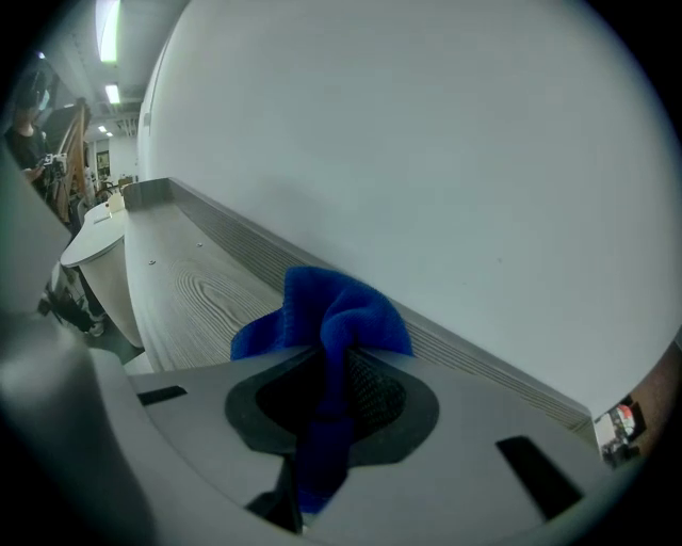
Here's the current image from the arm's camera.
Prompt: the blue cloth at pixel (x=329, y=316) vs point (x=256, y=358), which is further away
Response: That would be the blue cloth at pixel (x=329, y=316).

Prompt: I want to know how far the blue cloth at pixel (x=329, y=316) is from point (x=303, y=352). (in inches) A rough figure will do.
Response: Close to 1 in.

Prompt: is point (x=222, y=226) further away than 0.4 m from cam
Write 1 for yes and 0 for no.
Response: 0

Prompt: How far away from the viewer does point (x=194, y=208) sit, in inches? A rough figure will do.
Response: The depth is 7 in.

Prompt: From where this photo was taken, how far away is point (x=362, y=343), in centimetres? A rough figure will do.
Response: Its depth is about 10 cm.

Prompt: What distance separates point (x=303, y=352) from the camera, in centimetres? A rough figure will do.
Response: 9 cm or so.

